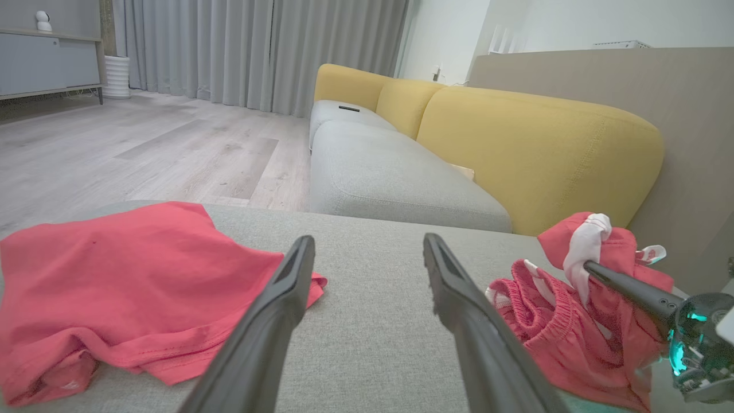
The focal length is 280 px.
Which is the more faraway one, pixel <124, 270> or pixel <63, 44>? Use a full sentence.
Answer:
Between pixel <63, 44> and pixel <124, 270>, the one that lies farther from the camera is pixel <63, 44>.
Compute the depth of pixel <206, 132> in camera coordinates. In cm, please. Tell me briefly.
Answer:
The distance from the camera to pixel <206, 132> is 212 cm.
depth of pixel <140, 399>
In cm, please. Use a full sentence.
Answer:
The estimated depth of pixel <140, 399> from the camera is 18 cm.
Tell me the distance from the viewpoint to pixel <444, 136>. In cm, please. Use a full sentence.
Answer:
From where the picture was taken, pixel <444, 136> is about 139 cm away.
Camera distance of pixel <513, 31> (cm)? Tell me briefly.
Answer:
From the lens, pixel <513, 31> is about 175 cm away.
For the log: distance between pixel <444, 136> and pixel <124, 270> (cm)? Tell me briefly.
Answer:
Straight-line distance, pixel <444, 136> to pixel <124, 270>: 139 cm.
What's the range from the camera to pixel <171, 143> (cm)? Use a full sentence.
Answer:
The distance from the camera to pixel <171, 143> comes out to 173 cm.
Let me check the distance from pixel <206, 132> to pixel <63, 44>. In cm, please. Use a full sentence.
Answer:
The real-world distance between pixel <206, 132> and pixel <63, 44> is approximately 106 cm.
